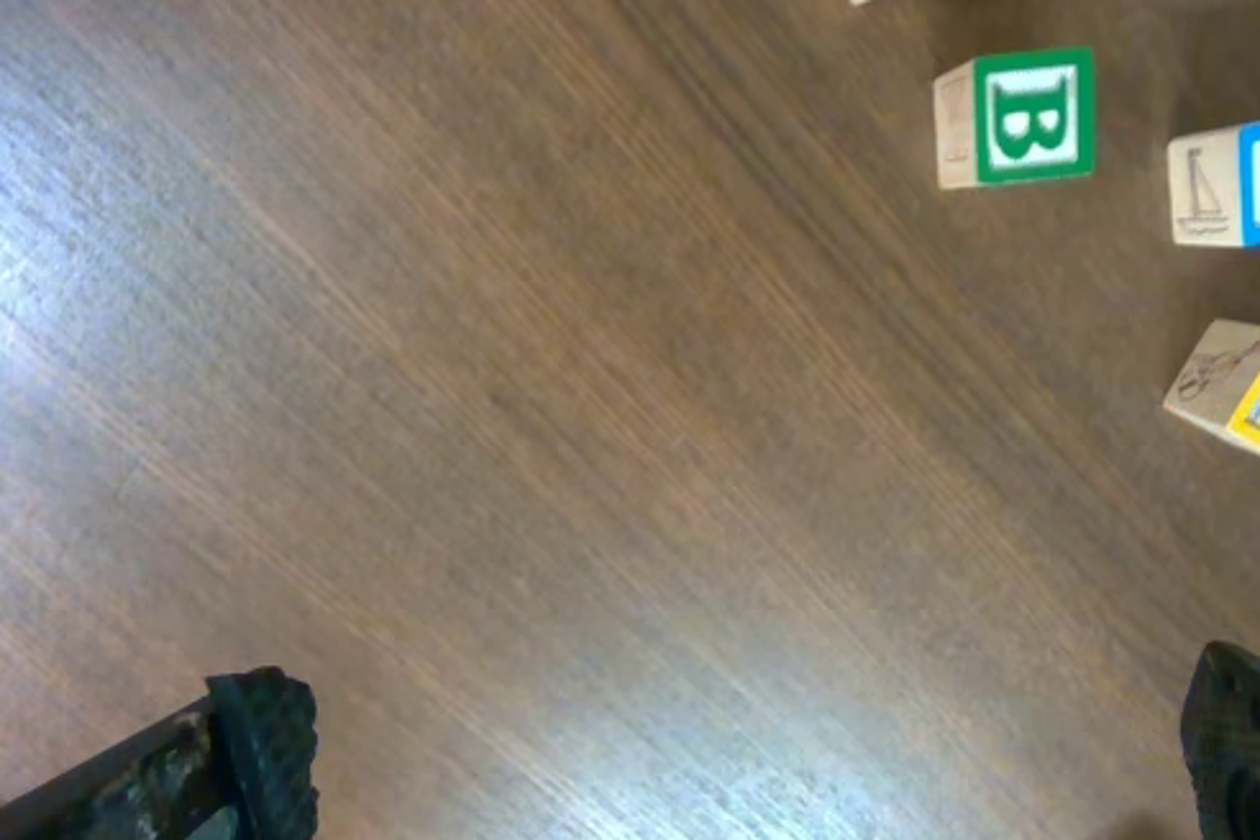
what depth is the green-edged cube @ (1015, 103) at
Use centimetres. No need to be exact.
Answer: 20 cm
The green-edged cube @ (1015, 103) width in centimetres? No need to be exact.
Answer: 4 cm
